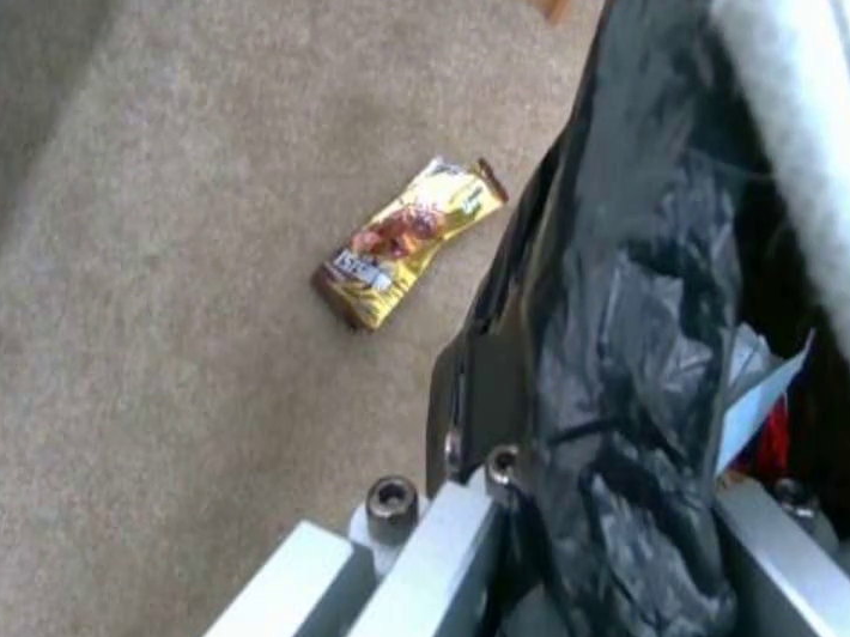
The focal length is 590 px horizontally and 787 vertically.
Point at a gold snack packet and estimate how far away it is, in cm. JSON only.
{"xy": [364, 279], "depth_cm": 54.6}
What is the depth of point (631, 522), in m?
0.071
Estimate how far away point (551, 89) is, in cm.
73.4
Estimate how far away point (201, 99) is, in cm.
54.7
